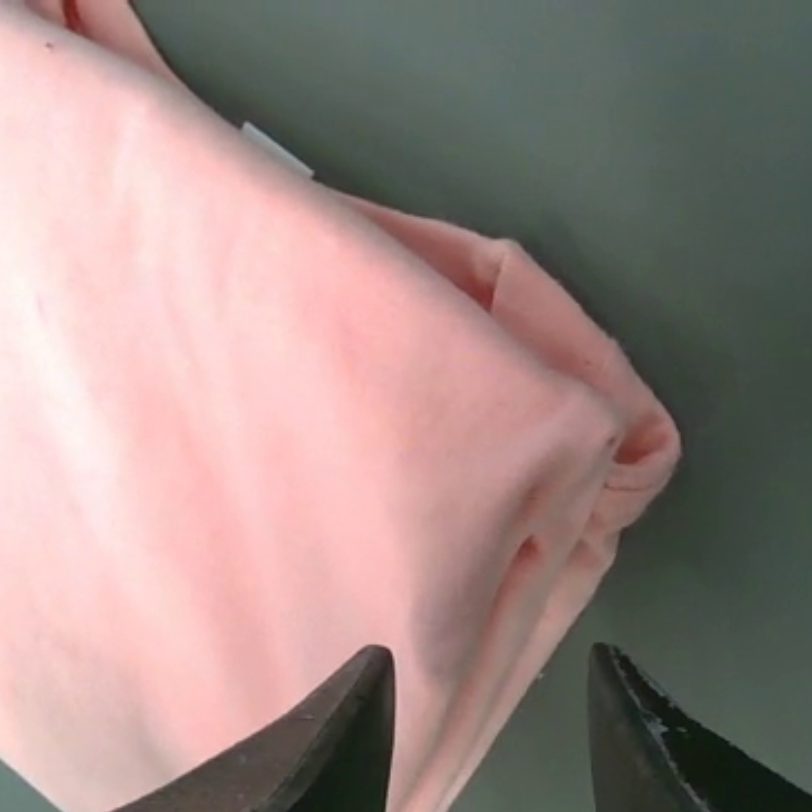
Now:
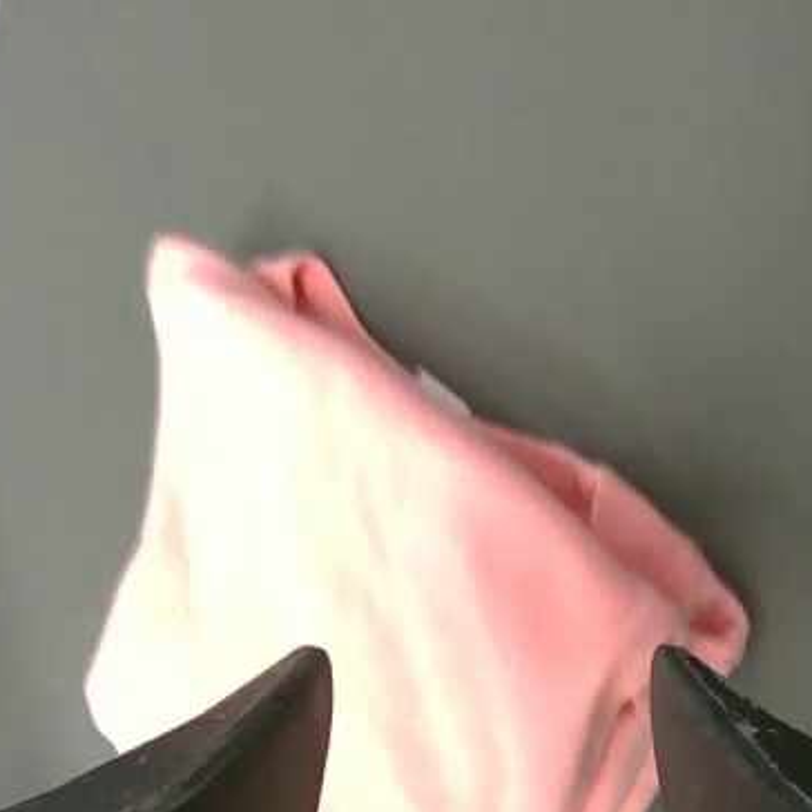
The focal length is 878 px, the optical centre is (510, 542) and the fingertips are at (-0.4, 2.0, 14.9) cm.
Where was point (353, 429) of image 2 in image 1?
[155, 193]
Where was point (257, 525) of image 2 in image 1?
[27, 329]
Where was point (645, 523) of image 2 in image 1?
[563, 313]
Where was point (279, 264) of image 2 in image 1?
out of view
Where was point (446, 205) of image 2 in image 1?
out of view
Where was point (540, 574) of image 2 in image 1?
[428, 373]
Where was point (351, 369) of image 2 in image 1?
[147, 106]
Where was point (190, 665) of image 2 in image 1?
out of view
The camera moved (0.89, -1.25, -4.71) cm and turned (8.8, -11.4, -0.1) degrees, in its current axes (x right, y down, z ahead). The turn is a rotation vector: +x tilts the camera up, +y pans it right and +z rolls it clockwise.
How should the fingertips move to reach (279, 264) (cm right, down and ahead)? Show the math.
In image 1: out of view, so can't triangulate
Depth by eye ~ 29.4 cm
Right of the camera = (x - centre x) * depth / focal length = (279 - 510) * 29.4 / 878 = -7.7 cm
Down from the camera = (y - centre y) * depth / focal length = (264 - 542) * 29.4 / 878 = -9.3 cm
From the fingertips = (right, down, depth) - fingertips = (-7.7, -9.3, 29.4) - (-0.4, 2.0, 14.9) = (-7.3, -11.3, 14.5) cm
Between the fingers? no
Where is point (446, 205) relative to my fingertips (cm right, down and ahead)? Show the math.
In image 1: out of view, so can't triangulate
Depth by eye ~ 25.2 cm
Right of the camera = (x - centre x) * depth / focal length = (446 - 510) * 25.2 / 878 = -1.8 cm
Down from the camera = (y - centre y) * depth / focal length = (205 - 542) * 25.2 / 878 = -9.7 cm
From the fingertips = (right, down, depth) - fingertips = (-1.8, -9.7, 25.2) - (-0.4, 2.0, 14.9) = (-1.4, -11.7, 10.3) cm
Between the fingers? no
